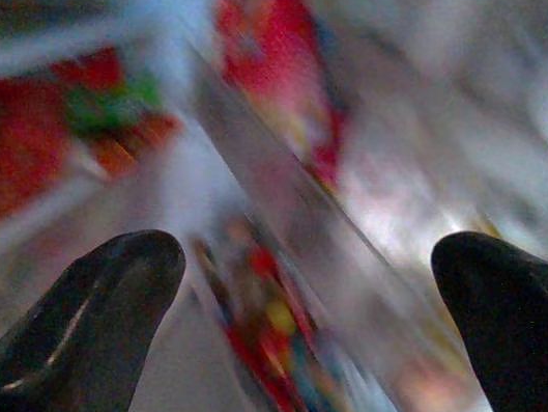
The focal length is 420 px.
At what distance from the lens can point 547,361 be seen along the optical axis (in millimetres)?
66

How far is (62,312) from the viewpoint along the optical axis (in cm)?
6.3

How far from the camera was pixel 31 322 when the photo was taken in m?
0.062

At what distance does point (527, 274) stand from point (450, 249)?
0.082 ft

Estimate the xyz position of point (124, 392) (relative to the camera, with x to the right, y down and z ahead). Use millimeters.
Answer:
(-26, 33, 73)

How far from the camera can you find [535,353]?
2.71 inches

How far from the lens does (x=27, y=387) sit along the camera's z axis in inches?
2.17

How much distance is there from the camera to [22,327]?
0.061 m

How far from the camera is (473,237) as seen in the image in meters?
0.091

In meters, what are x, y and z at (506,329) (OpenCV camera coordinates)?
(0.043, 0.023, 0.076)

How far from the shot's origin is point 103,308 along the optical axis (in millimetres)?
67

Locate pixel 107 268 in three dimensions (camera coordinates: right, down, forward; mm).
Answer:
(-29, 11, 74)

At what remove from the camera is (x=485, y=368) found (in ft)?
0.276
